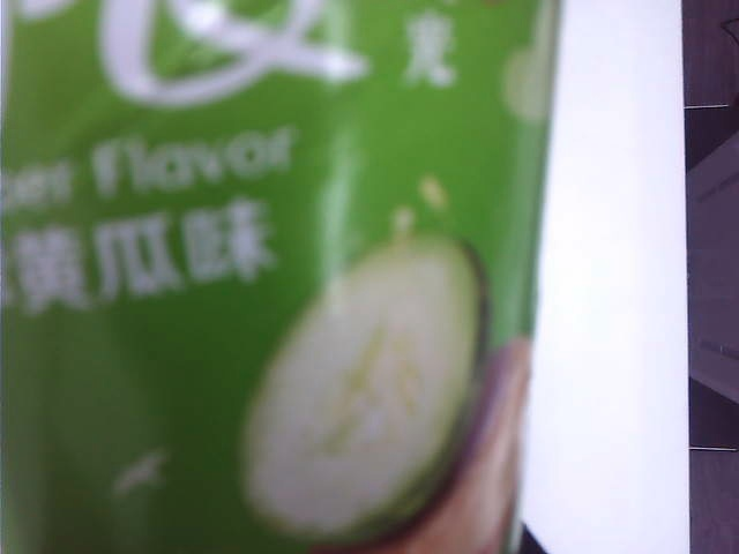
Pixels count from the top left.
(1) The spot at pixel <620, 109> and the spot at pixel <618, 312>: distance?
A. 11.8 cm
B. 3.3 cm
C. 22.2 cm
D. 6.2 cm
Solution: A. 11.8 cm
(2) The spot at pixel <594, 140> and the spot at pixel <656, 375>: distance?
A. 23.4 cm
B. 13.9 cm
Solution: B. 13.9 cm
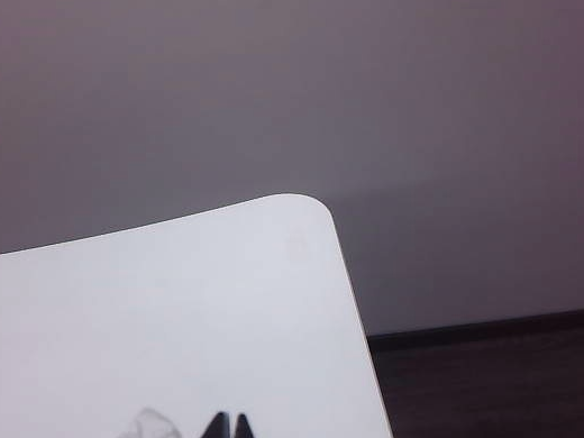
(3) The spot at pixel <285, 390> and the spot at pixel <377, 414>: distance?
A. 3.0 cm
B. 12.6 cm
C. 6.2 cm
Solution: C. 6.2 cm
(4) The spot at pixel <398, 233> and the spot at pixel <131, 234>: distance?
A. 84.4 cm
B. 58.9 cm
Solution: B. 58.9 cm
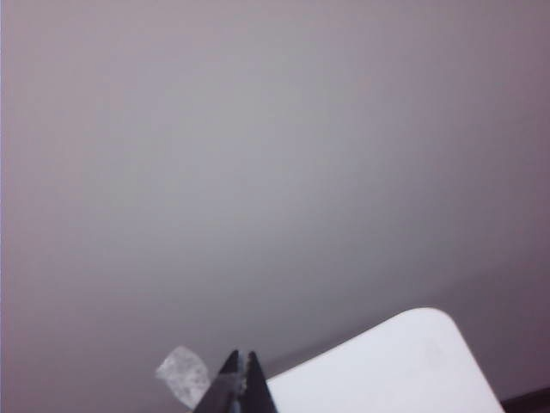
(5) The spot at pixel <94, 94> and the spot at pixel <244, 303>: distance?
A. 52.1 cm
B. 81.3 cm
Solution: A. 52.1 cm
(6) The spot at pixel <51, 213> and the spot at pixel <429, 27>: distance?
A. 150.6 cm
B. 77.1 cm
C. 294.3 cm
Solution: B. 77.1 cm
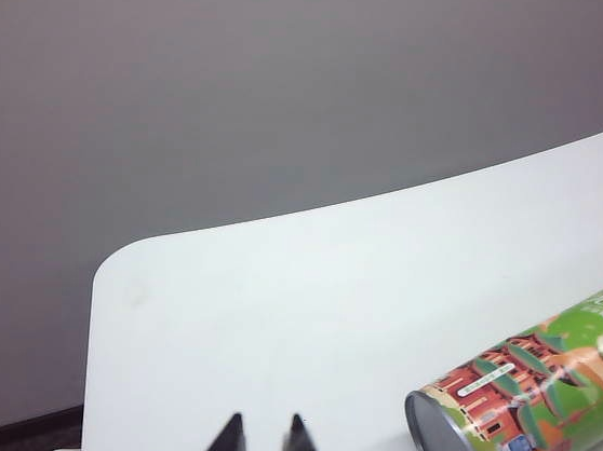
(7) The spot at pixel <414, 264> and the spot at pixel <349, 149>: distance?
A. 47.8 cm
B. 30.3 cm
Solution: A. 47.8 cm
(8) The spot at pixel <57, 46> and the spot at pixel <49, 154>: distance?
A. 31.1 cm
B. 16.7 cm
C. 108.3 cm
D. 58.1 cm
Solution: B. 16.7 cm
